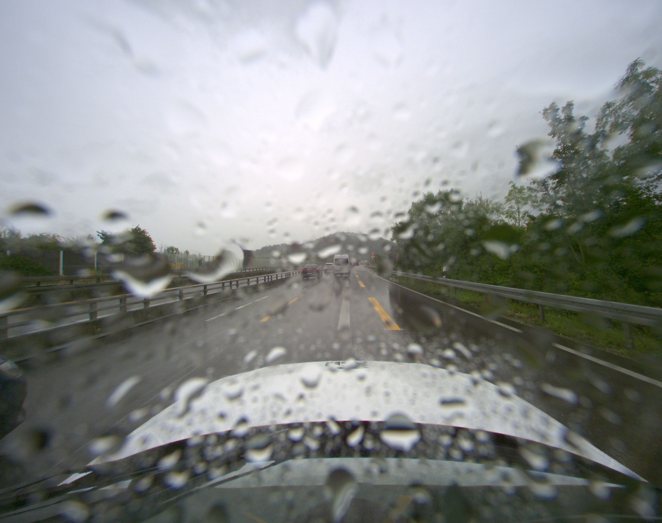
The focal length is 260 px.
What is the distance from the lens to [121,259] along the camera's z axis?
4284 centimetres

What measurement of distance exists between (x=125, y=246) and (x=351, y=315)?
5542 centimetres

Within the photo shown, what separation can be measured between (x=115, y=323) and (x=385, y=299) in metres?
49.5

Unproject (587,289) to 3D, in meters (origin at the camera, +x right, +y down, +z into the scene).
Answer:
(8.98, 0.97, 8.67)

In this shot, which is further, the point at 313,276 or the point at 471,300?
the point at 313,276

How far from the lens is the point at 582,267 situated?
29.1 ft

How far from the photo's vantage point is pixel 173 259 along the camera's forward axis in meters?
52.8

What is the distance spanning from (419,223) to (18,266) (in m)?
48.6

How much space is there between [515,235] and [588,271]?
5950mm

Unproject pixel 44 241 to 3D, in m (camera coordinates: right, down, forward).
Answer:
(-39.46, -2.71, 38.35)

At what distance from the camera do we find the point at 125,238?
1938 inches

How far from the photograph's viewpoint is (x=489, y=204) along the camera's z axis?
1650 centimetres

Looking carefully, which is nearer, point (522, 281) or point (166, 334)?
point (166, 334)

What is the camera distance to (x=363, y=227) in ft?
175

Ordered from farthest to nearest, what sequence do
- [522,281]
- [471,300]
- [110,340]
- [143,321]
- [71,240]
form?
[71,240] > [522,281] > [471,300] > [143,321] > [110,340]

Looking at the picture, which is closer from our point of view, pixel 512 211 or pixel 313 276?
pixel 512 211

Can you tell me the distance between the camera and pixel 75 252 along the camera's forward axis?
3699 centimetres

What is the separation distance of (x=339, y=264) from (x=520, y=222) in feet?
57.8

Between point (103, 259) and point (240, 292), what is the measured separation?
39.0 meters

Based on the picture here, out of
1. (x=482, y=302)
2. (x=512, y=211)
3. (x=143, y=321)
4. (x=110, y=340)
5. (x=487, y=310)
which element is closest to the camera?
(x=110, y=340)

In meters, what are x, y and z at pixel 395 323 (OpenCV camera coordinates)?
(1.72, 1.59, 6.79)

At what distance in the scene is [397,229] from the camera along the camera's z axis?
3406cm

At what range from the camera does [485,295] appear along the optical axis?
414 inches
